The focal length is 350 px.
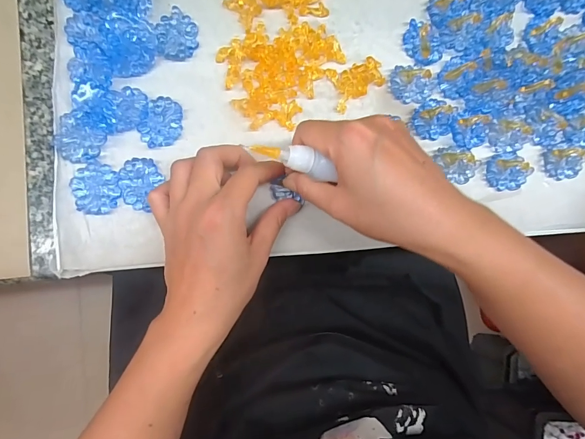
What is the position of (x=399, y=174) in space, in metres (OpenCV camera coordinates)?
(0.057, -0.024, 0.188)

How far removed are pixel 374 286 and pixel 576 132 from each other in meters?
0.227

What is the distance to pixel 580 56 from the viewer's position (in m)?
0.300

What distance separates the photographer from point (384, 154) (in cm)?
19.0

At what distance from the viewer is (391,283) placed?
38.7cm

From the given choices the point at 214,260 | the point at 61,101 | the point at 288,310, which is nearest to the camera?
the point at 214,260

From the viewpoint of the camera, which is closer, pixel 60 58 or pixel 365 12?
pixel 60 58

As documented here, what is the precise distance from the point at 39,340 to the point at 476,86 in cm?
122.0

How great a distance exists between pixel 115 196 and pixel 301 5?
0.665 feet

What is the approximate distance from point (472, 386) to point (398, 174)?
267 millimetres

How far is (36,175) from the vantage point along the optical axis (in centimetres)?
23.8

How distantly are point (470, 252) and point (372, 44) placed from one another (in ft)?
0.627

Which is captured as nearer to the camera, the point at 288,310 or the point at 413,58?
the point at 413,58

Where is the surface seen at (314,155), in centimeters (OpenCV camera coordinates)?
(1.3, -3.9, 21.4)

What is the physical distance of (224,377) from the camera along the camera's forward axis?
1.041 ft

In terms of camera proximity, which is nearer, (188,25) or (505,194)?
(188,25)

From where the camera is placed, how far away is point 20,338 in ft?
3.149

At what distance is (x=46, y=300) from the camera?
1.003m

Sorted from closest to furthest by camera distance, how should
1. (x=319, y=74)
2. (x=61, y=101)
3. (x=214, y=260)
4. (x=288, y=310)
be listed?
(x=214, y=260) < (x=61, y=101) < (x=319, y=74) < (x=288, y=310)

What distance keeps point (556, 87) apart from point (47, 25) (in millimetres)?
390

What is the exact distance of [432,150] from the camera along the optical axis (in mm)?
282

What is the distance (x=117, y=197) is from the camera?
247mm

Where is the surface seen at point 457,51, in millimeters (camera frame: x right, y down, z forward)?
(134, -137, 289)
